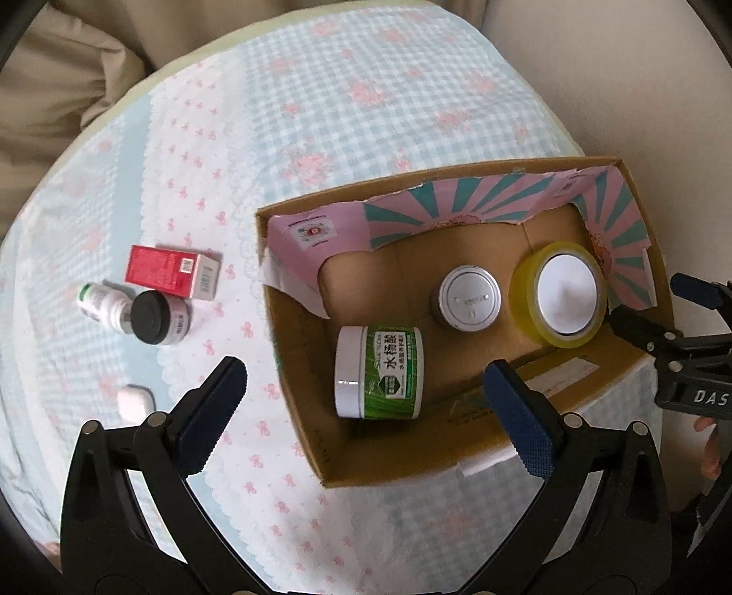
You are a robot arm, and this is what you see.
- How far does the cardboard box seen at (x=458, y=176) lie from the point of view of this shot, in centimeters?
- The cardboard box seen at (x=458, y=176) sits about 16.4 centimeters away.
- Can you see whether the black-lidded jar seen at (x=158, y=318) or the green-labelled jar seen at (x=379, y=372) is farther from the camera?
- The black-lidded jar is deeper.
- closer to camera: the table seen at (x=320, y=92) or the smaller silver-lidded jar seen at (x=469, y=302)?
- The smaller silver-lidded jar is closer to the camera.
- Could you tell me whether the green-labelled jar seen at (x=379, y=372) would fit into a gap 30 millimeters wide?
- Nope.
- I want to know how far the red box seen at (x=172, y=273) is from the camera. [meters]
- Close to 0.218 meters.
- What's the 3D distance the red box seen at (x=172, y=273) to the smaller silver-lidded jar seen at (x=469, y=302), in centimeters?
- Close to 26.1 centimeters.
